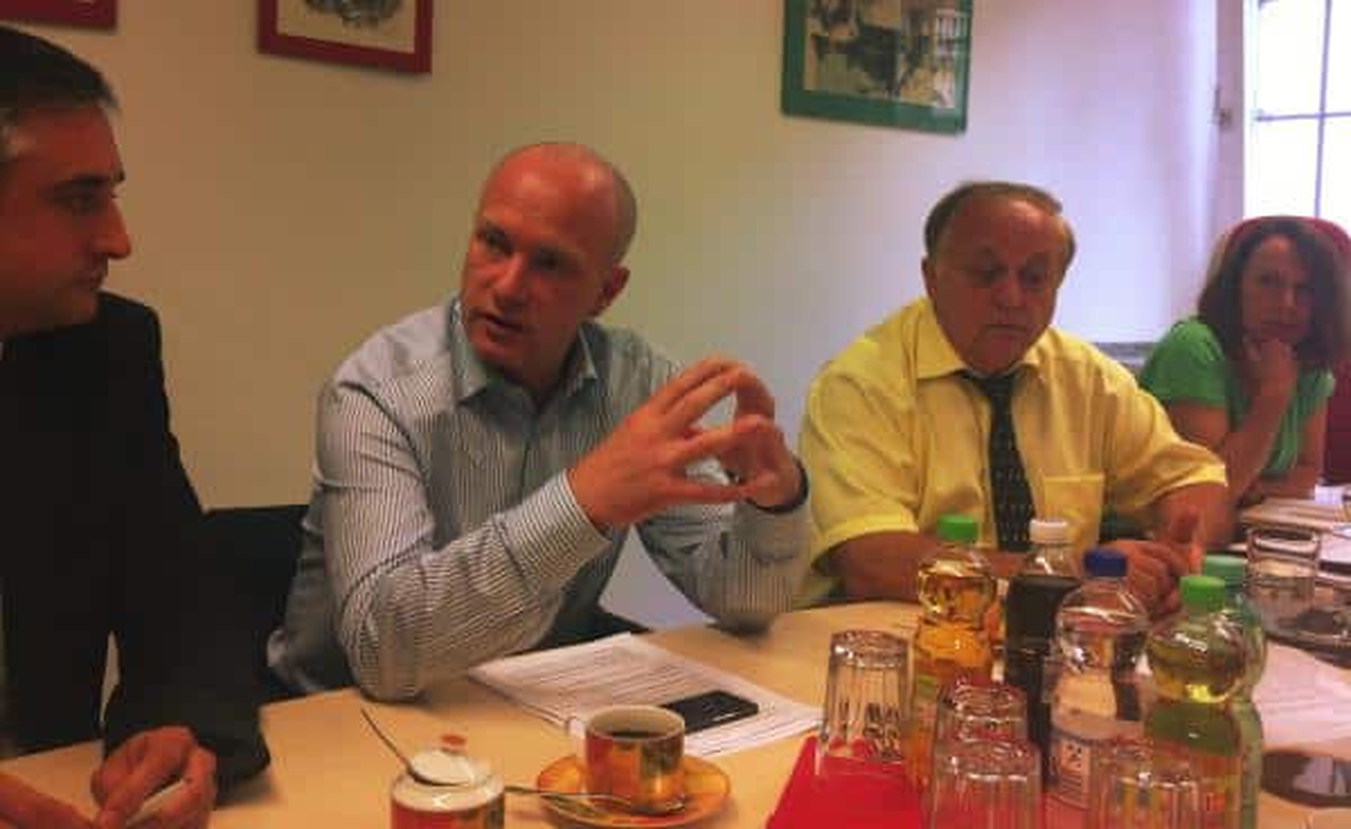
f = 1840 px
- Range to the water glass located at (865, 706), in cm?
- 145.6 centimetres
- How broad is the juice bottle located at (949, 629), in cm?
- 5.9 centimetres
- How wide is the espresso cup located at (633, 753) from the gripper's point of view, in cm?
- 7.6 centimetres
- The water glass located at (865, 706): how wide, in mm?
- 63 millimetres
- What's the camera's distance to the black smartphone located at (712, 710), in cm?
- 159.9 centimetres
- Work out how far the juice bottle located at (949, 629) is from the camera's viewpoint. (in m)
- 1.498 metres
